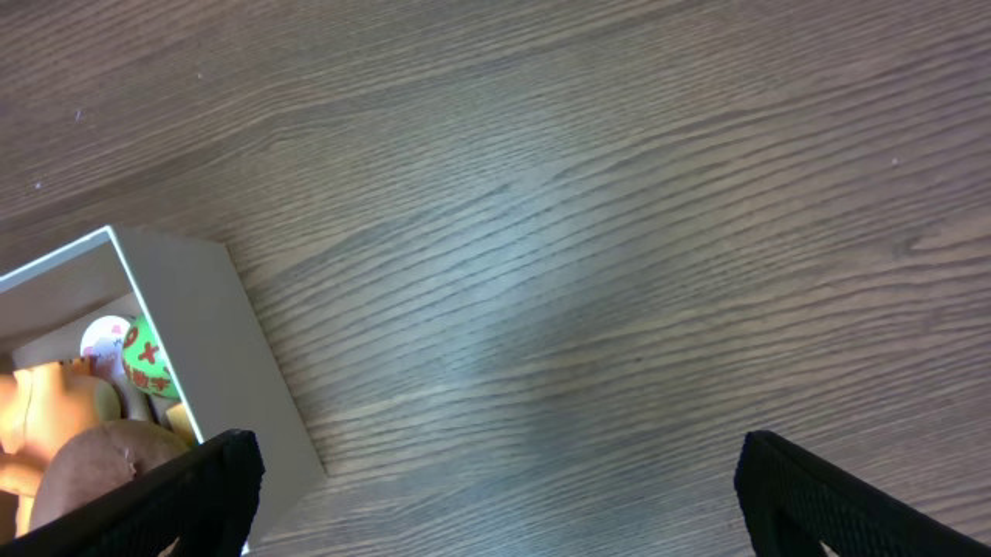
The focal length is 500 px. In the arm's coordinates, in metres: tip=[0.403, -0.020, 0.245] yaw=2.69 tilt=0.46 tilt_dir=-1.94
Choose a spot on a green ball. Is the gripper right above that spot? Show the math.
Green ball: pixel (146, 369)
Spot straight below the gripper: (509, 339)
Gap right in the picture: about -0.215 m
Gap up in the picture: about -0.014 m
Picture right, in the arm's axes = (cos(yaw), sin(yaw)) = (cos(2.69), sin(2.69)) = (-0.900, 0.436)
Picture up, in the arm's axes = (-sin(yaw), cos(yaw)) = (-0.436, -0.900)
Move = gap right * picture right + gap up * picture up = -0.215 * (-0.900, 0.436) + (-0.014) * (-0.436, -0.900) = (0.200, -0.081) m
Goal = tip + move = (0.403, -0.020) + (0.200, -0.081) = (0.603, -0.101) m
Length of the move = sqrt(0.200^2 + (-0.081)^2) = 0.216 m
Lined up (within 0.02 m)? 0.216 >= 0.02, so no
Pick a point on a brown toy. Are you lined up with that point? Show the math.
Brown toy: pixel (56, 401)
Spot straight below the gripper: (509, 339)
Gap right in the picture: about -0.275 m
Gap up in the picture: about -0.036 m
Picture right, in the arm's axes = (cos(yaw), sin(yaw)) = (cos(2.69), sin(2.69)) = (-0.900, 0.436)
Picture up, in the arm's axes = (-sin(yaw), cos(yaw)) = (-0.436, -0.900)
Move = gap right * picture right + gap up * picture up = -0.275 * (-0.900, 0.436) + (-0.036) * (-0.436, -0.900) = (0.263, -0.088) m
Goal = tip + move = (0.403, -0.020) + (0.263, -0.088) = (0.666, -0.108) m
Length of the move = sqrt(0.263^2 + (-0.088)^2) = 0.277 m
Lined up (within 0.02 m)? 0.277 >= 0.02, so no
